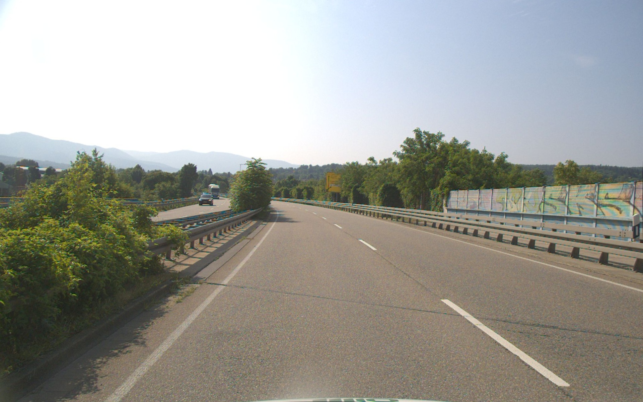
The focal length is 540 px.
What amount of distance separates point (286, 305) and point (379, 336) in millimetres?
2091

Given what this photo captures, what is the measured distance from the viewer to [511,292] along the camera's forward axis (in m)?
8.95

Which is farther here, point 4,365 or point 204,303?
point 204,303

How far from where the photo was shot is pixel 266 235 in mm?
21573

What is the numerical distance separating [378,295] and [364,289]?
1.40 feet

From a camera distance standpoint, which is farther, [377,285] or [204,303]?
[377,285]

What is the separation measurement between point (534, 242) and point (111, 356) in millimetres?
14450

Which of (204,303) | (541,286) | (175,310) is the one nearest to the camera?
(175,310)

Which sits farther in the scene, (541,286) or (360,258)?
(360,258)

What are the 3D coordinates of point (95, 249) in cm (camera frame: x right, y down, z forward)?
(-267, 57, 625)

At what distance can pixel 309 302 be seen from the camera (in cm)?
805

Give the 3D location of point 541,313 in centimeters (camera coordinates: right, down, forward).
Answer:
(292, 150, 734)

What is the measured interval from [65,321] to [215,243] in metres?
10.8

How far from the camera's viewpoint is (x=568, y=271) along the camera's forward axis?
11.5 metres

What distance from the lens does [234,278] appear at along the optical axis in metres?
10.2

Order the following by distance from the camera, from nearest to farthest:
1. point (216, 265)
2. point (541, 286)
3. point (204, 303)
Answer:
point (204, 303) → point (541, 286) → point (216, 265)

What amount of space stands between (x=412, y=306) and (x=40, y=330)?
471 cm

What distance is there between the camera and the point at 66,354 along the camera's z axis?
488 centimetres

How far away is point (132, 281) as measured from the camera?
8.59 meters

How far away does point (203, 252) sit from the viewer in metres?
14.1

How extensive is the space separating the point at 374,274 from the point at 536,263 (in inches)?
171

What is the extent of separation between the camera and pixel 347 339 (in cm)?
596

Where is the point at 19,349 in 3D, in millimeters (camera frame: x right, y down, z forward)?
(-2763, 1301, 4864)
